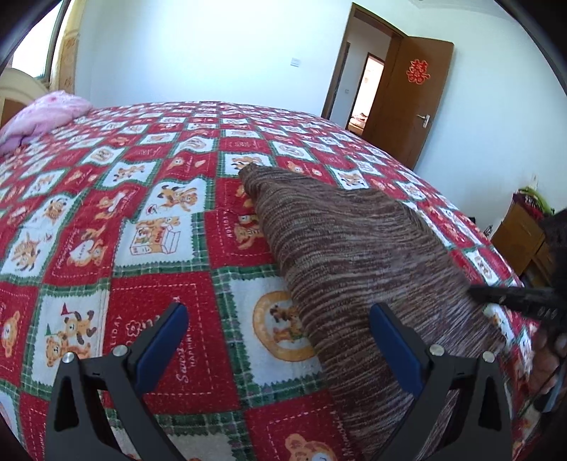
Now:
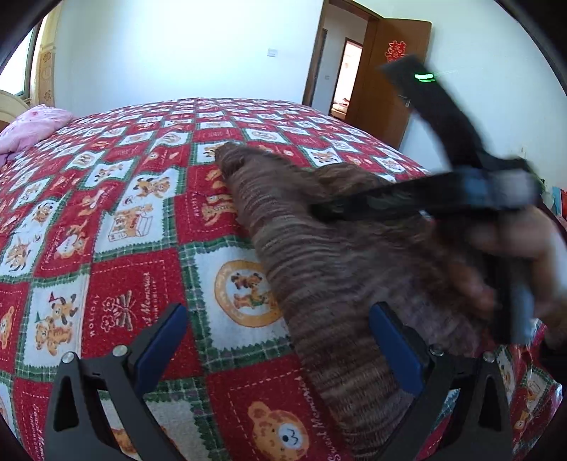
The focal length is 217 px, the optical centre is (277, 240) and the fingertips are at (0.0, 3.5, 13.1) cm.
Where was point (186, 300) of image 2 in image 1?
[222, 331]
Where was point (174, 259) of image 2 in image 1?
[207, 284]
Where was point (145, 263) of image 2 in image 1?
[174, 285]
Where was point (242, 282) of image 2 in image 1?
[281, 315]
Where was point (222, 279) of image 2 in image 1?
[260, 313]
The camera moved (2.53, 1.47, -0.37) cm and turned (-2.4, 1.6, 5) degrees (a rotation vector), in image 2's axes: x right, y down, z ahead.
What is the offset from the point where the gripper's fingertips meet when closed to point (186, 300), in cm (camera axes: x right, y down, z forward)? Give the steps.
Same point in image 1: (222, 331)
Lens distortion: too large to triangulate
Depth: about 12.2 cm
Right of the camera: about -5.6 cm
Down from the camera: about 3.7 cm
Offset = (right, down, depth) - fingertips = (-5.6, 3.7, 12.2) - (0.0, 3.5, 13.1) = (-5.6, 0.2, -0.9) cm
Would the fingertips close on that exact spot? no
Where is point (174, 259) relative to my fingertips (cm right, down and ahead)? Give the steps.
Same point in image 1: (207, 284)
Lens distortion: too large to triangulate
Depth: about 14.3 cm
Right of the camera: about -7.4 cm
Down from the camera: about 1.4 cm
Offset = (right, down, depth) - fingertips = (-7.4, 1.4, 14.3) - (0.0, 3.5, 13.1) = (-7.4, -2.1, 1.2) cm
Would the fingertips close on that exact spot? no
